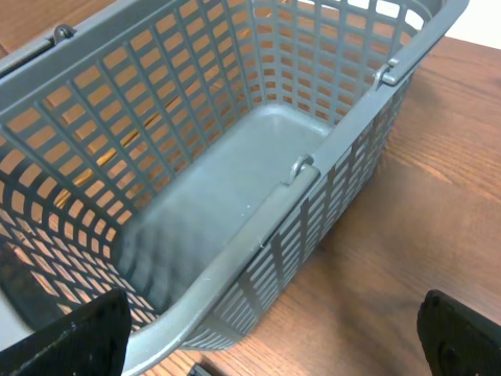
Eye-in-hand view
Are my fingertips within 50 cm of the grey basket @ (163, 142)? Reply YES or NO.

YES.

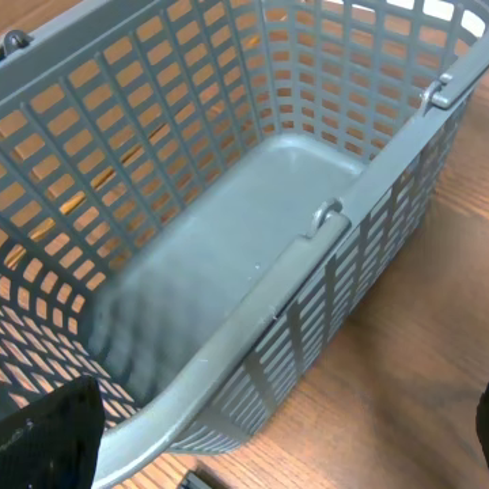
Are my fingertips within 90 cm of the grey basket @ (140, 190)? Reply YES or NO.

YES.

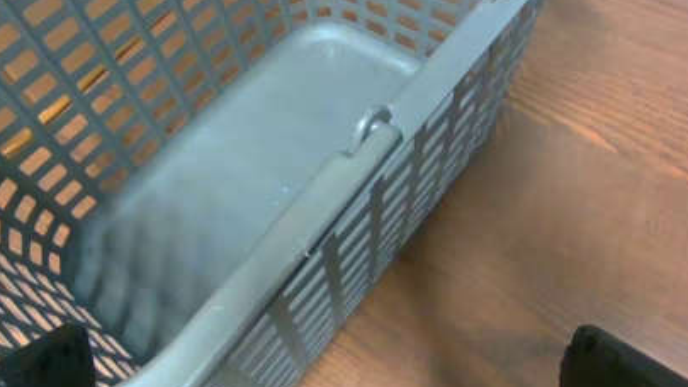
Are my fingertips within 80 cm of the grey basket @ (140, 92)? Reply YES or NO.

YES.

